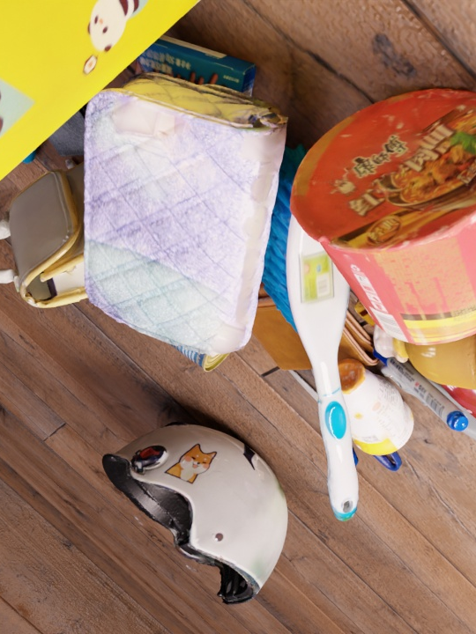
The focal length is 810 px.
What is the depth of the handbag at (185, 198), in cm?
59.2
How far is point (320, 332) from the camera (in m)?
0.625
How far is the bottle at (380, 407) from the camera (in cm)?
74.1
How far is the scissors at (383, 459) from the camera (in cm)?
87.4
